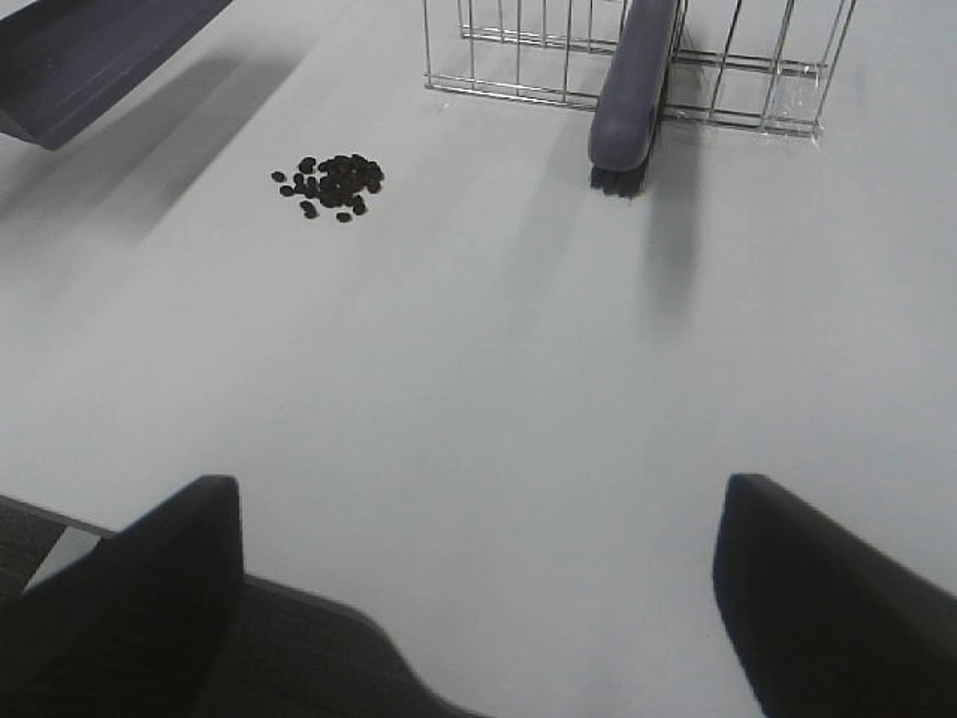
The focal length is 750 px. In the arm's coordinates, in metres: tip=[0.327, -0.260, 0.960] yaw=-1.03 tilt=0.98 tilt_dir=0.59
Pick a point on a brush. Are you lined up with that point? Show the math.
Brush: at (628, 90)
Going straight down, the gripper lands: below the picture
Error right in the picture ~ 0.067 m
Error up in the picture ~ 0.254 m
Picture right, in the arm's axes = (cos(yaw), sin(yaw)) = (cos(-1.03), sin(-1.03)) = (0.515, -0.857)
Picture up, in the arm's axes = (-sin(yaw), cos(yaw)) = (0.857, 0.515)
Move = error right * picture right + error up * picture up = 0.067 * (0.515, -0.857) + 0.254 * (0.857, 0.515) = (0.252, 0.073) m
Goal = tip + move = (0.327, -0.260) + (0.252, 0.073) = (0.579, -0.187) m
Distance to move = sqrt(0.252**2 + 0.073**2) = 0.262 m
Lined up (within 0.02 m)? 0.262 >= 0.02, so no
